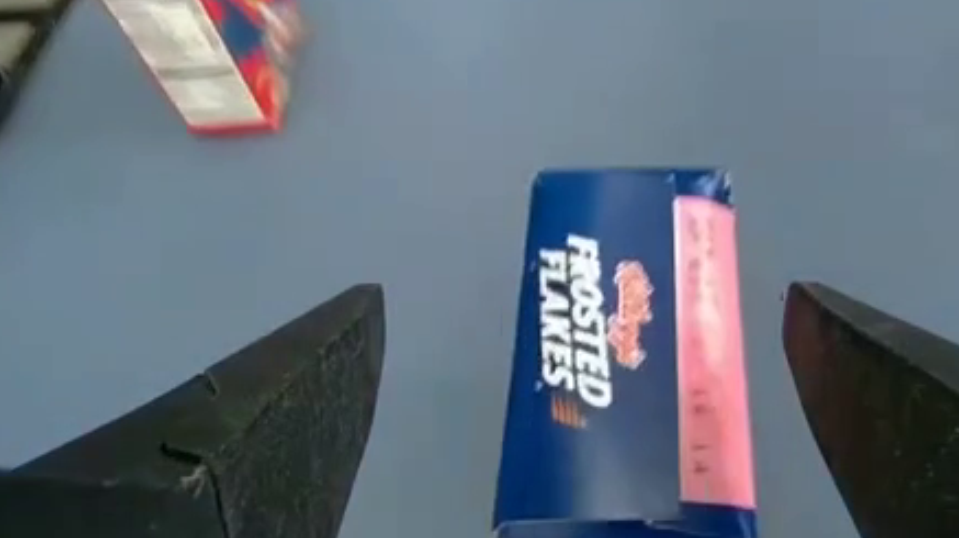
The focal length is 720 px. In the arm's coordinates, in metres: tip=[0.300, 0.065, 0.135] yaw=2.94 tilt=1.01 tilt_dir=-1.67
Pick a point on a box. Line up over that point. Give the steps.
Box: at (628, 497)
Spot straight below the gripper: (607, 363)
Offset right in the image ≈ 0.002 m
Offset up in the image ≈ -0.021 m
Image right, in the arm's axes = (cos(yaw), sin(yaw)) = (cos(2.94), sin(2.94)) = (-0.980, 0.200)
Image up, in the arm's axes = (-sin(yaw), cos(yaw)) = (-0.200, -0.980)
Move = offset right × image right + offset up × image up = 0.002 × (-0.980, 0.200) + (-0.021) × (-0.200, -0.980) = (0.002, 0.021) m
New position = tip + move = (0.300, 0.065) + (0.002, 0.021) = (0.302, 0.086) m
Length of the move = √(0.002² + 0.021²) = 0.021 m
Already lined up (within 0.02 m)? 0.021 ≥ 0.02, so no
